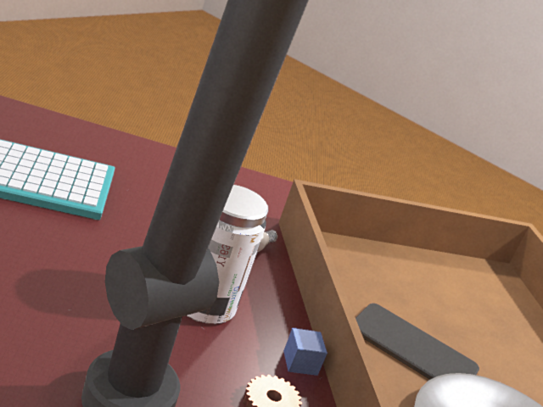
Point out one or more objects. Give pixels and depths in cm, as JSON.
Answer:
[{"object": "phone", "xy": [411, 344], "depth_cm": 92.5}]

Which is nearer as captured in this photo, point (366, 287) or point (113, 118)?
point (366, 287)

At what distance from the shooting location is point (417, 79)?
170.92 inches

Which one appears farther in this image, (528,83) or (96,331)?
(528,83)

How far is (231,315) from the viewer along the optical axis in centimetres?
86.7

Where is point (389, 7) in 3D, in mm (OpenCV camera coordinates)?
(678, -1124, 4334)

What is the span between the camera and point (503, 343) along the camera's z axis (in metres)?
1.004

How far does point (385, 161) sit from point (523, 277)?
8.629 feet

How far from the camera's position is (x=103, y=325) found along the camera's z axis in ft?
2.652

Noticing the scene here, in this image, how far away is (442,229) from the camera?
115.3 cm

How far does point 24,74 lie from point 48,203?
103.95 inches

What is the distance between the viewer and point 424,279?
108.8 centimetres

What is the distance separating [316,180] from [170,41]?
1.531 m

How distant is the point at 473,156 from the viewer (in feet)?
13.822

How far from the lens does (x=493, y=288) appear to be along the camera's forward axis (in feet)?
3.689

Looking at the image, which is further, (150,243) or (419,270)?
(419,270)

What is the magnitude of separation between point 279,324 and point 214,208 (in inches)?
13.71

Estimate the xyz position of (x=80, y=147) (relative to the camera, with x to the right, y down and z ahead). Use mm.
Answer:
(-284, -83, 1126)
